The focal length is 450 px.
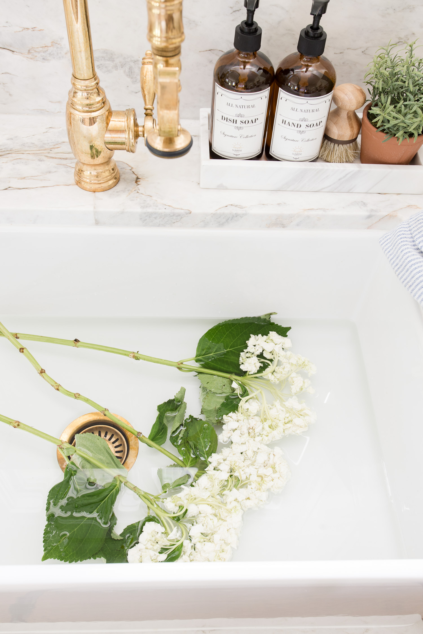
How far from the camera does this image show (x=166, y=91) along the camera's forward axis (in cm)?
43

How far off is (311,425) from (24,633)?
50cm

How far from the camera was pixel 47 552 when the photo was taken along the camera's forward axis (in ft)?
1.88

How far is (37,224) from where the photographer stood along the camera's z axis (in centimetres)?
70

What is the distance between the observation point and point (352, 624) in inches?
25.0

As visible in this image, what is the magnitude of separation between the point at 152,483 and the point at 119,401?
0.48ft

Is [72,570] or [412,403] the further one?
[412,403]

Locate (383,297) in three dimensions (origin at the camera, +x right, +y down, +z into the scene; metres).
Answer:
(0.28, -0.03, 0.75)

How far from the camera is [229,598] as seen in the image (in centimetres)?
49

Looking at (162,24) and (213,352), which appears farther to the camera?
(213,352)

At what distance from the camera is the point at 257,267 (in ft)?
2.50

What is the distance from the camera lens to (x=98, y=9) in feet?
2.23

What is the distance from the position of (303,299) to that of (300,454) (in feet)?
0.88

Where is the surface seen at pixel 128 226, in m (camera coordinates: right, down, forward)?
(-0.13, -0.14, 0.71)

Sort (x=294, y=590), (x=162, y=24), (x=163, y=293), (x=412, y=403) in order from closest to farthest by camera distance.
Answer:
(x=162, y=24)
(x=294, y=590)
(x=412, y=403)
(x=163, y=293)

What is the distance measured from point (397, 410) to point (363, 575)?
0.95 ft

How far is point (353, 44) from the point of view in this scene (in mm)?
722

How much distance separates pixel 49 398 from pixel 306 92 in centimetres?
61

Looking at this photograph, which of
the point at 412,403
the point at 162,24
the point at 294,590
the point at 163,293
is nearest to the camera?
the point at 162,24

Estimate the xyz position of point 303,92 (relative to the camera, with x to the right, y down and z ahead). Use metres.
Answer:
(0.13, -0.31, 0.63)

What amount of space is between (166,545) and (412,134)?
2.19ft

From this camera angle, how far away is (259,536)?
2.11 feet

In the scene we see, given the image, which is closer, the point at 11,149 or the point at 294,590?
the point at 294,590
